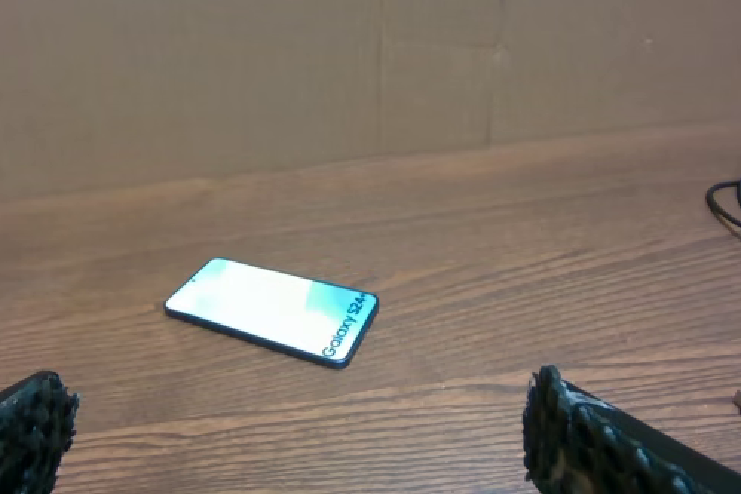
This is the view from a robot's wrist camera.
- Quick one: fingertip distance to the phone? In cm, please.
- I estimate 26.3 cm.
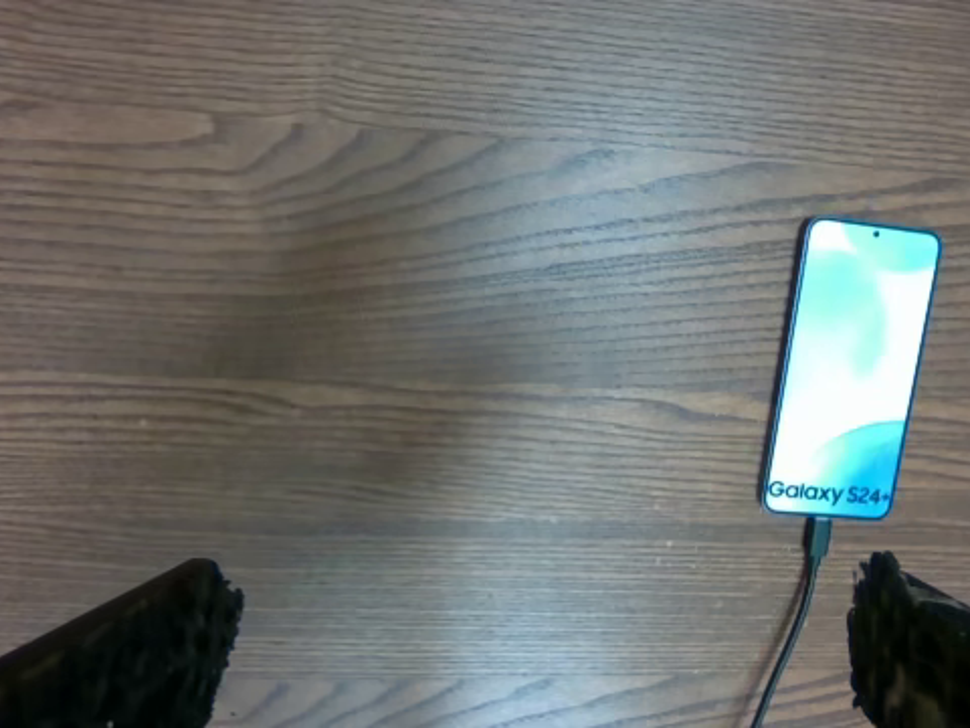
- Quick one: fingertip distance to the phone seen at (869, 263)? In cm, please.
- I estimate 30.5 cm.
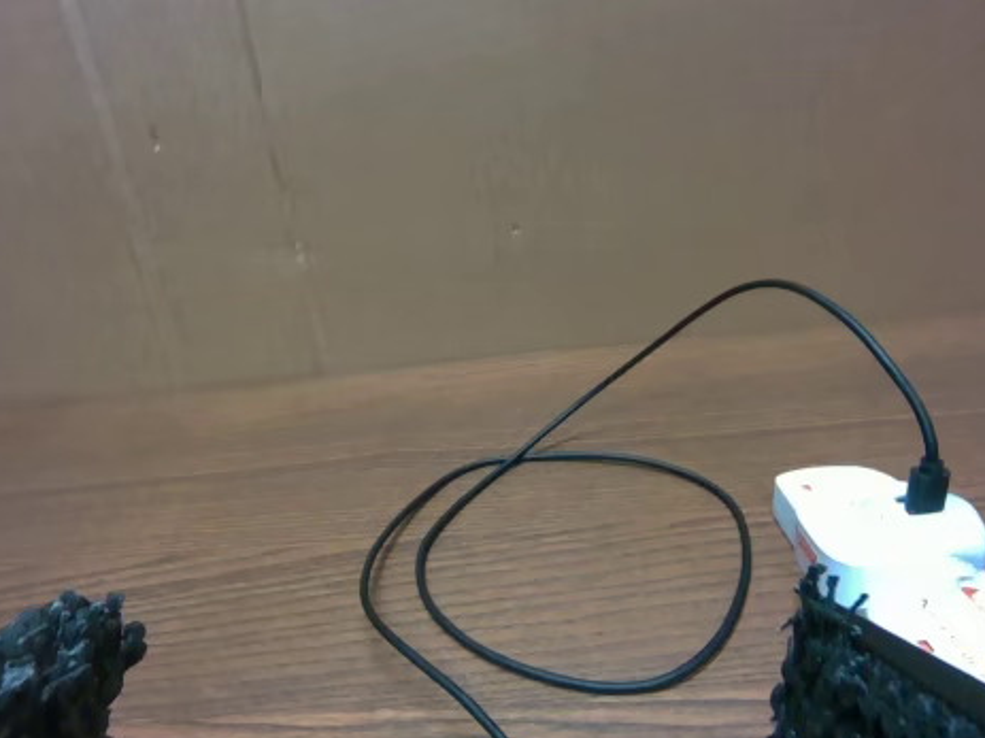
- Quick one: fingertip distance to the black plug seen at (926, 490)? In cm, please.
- I estimate 26.8 cm.
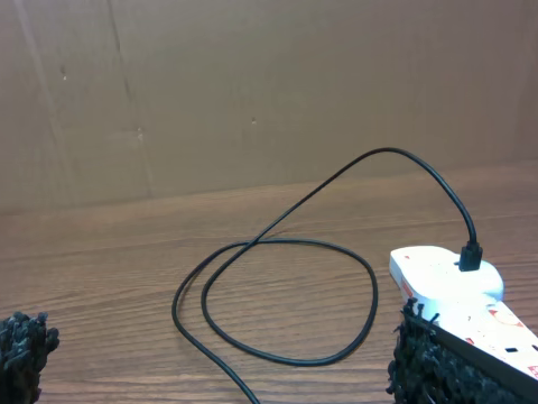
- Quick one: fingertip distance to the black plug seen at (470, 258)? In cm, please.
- I estimate 26.8 cm.
